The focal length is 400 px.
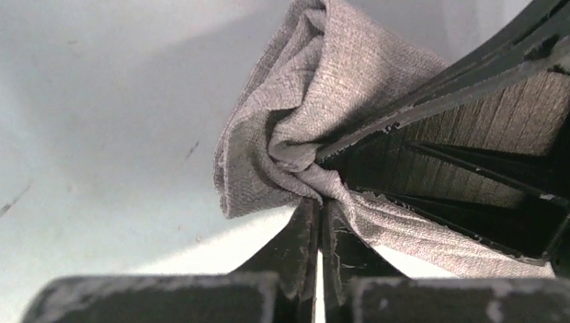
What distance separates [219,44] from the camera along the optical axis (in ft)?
0.458

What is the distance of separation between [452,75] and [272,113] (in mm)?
58

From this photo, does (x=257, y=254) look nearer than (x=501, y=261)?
Yes

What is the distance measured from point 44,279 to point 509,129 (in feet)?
0.515

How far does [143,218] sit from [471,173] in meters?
0.113

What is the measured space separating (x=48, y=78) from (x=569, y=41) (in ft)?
0.476

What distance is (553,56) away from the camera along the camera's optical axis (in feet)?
0.290

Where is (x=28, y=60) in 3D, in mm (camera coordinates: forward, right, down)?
(126, -76, -30)

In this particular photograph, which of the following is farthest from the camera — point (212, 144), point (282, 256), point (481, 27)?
point (481, 27)

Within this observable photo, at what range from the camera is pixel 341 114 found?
0.425 feet

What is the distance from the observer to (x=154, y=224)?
0.483 feet

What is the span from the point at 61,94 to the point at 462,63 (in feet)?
0.414

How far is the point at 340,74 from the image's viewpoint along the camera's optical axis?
0.123 metres

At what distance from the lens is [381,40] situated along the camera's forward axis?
126 mm

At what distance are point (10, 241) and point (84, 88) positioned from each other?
0.178ft

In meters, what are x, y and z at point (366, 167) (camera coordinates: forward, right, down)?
(0.131, 0.028, 0.002)

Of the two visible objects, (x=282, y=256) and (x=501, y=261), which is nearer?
(x=282, y=256)

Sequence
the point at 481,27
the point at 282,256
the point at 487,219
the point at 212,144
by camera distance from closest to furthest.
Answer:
the point at 282,256 → the point at 487,219 → the point at 212,144 → the point at 481,27

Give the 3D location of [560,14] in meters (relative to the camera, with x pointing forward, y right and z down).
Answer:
(0.095, 0.072, -0.039)

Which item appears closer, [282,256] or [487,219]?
[282,256]

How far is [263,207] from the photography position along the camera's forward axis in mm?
142

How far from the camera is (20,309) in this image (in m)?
0.141

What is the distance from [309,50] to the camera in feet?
0.422
